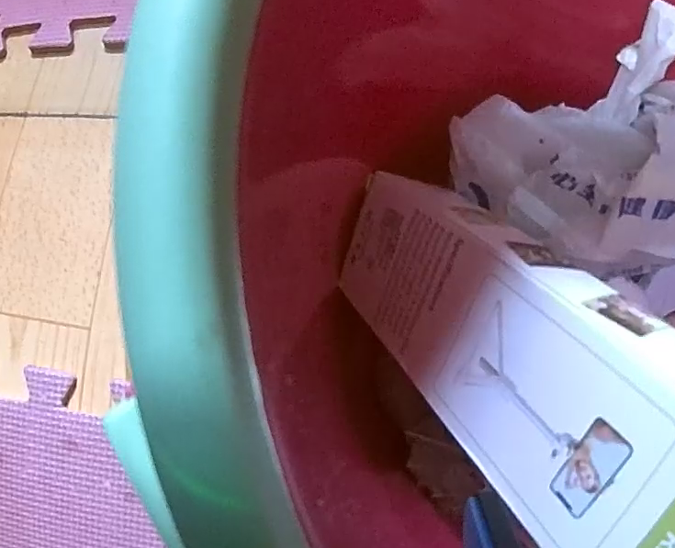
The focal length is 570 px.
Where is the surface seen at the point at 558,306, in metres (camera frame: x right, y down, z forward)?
(0.051, 0.006, 0.122)

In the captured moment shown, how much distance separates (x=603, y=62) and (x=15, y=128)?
33.2 centimetres

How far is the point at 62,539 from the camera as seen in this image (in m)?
0.277

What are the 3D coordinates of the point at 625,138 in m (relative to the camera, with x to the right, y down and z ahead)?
(0.097, -0.050, 0.173)

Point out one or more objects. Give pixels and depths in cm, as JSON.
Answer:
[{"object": "crumpled white plastic bag", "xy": [624, 174], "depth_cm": 17.3}]

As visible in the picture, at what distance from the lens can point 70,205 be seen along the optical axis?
1.007ft

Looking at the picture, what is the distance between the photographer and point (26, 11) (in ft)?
1.063

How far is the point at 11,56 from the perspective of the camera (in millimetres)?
321

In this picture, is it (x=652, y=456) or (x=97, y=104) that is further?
(x=97, y=104)

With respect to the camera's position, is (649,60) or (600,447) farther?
(649,60)

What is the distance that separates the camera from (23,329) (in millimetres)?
297

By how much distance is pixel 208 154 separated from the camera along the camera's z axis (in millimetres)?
48

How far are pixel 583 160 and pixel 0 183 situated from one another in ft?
1.068

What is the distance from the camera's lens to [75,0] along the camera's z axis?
32.3 centimetres

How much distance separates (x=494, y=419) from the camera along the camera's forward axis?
0.128 metres

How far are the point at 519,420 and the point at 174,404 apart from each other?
0.097 m

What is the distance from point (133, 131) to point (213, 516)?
0.114 ft
